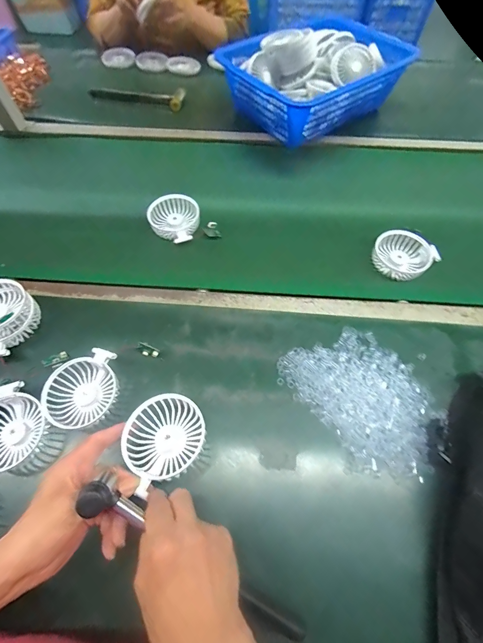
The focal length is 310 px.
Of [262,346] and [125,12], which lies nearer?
[262,346]

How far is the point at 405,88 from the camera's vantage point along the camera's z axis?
85.5 cm

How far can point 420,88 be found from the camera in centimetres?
85.5

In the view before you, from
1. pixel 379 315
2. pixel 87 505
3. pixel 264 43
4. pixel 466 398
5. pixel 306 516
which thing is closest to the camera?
pixel 87 505

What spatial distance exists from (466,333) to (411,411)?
0.163 m

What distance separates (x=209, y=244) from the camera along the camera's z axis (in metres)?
0.557

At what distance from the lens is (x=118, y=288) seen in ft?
1.654

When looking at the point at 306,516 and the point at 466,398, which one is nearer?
the point at 306,516

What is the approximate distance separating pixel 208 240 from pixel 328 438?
373 millimetres

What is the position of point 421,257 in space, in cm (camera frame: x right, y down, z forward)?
(30.3, -10.7, 52.8)

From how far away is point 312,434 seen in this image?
396 mm

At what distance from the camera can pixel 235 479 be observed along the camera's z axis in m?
0.372

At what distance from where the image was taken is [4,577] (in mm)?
243

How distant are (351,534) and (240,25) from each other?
120.4 centimetres

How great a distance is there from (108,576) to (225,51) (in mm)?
932

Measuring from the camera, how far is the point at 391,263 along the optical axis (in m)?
0.527

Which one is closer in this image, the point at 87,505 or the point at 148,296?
the point at 87,505

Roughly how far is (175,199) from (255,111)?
297 millimetres

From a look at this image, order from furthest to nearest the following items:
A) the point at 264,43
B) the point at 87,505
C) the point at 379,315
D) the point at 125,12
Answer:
the point at 125,12 > the point at 264,43 > the point at 379,315 > the point at 87,505

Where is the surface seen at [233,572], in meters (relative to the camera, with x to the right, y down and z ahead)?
(-0.006, 0.209, 0.260)

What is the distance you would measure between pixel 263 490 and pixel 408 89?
1.053 m

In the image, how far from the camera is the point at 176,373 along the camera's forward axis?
0.436 metres

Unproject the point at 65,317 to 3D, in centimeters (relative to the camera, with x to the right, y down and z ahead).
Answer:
(-27.0, -0.5, 48.0)
